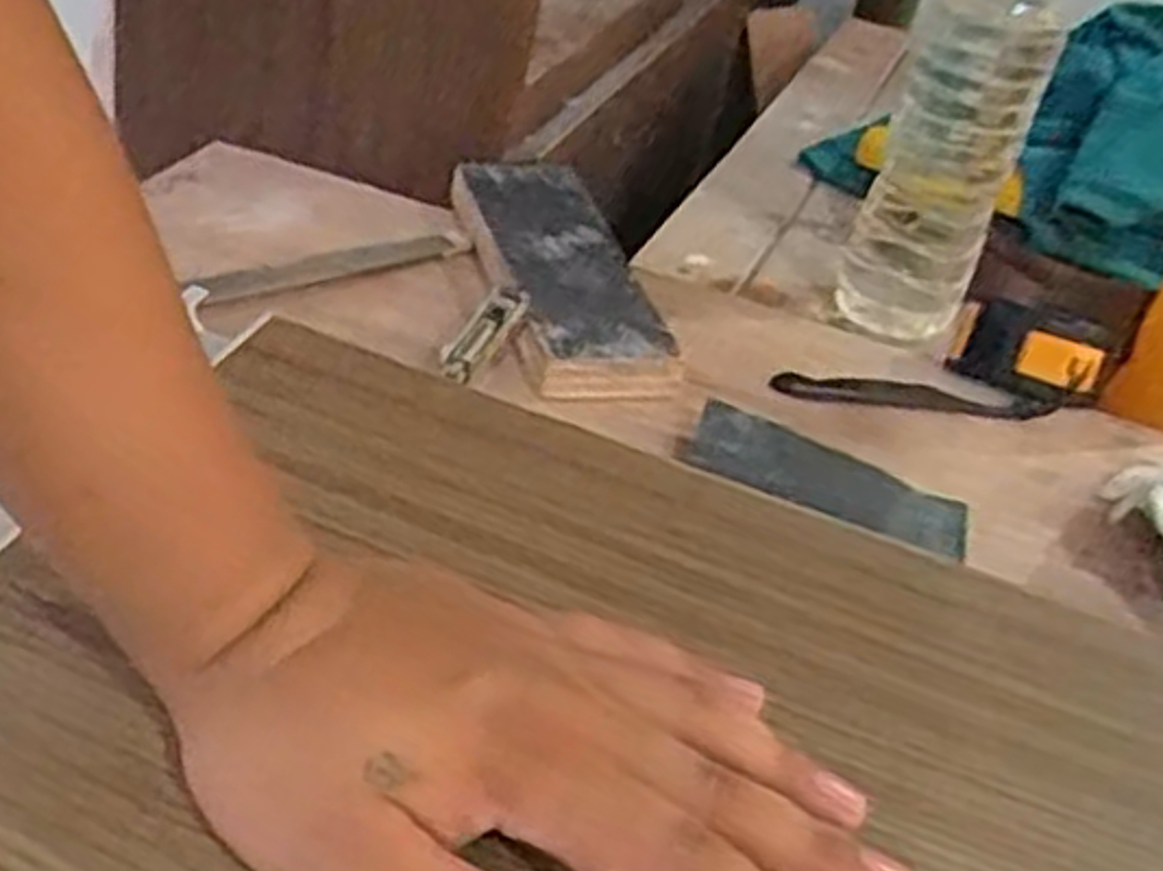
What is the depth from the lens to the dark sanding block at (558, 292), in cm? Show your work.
Edge pixels: (488, 162), (626, 399)
Physical size parallel to the image plane: about 12.0 cm
Size in pixels = sqrt((626 - 488)^2 + (399 - 162)^2) = 274 px
Focal length: about 1350 px
Distance from the camera = focal length * physical size / size in pixels = 1350 * 12.0 / 274 = 59.1 cm
